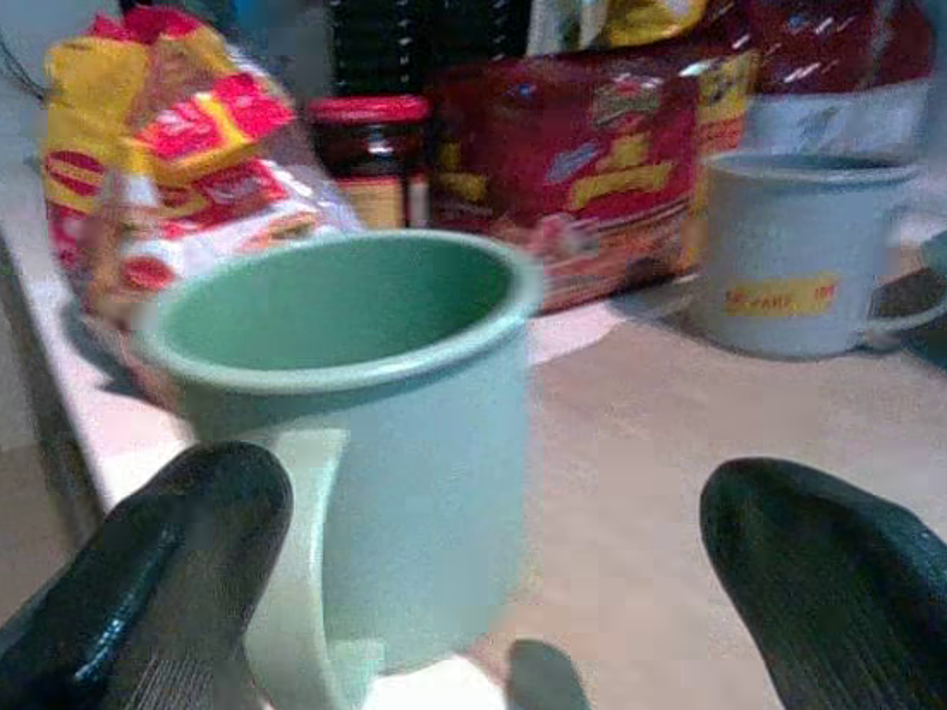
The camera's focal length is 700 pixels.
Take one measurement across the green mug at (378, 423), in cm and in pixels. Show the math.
Physical span ≈ 10.8 cm
Edge pixels: (317, 243), (456, 648)
Apparent span = √((456 − 317)² + (648 − 243)²) = 428 px
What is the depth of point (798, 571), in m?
0.080
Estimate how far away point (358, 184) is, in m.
0.358
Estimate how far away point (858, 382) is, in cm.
29.4
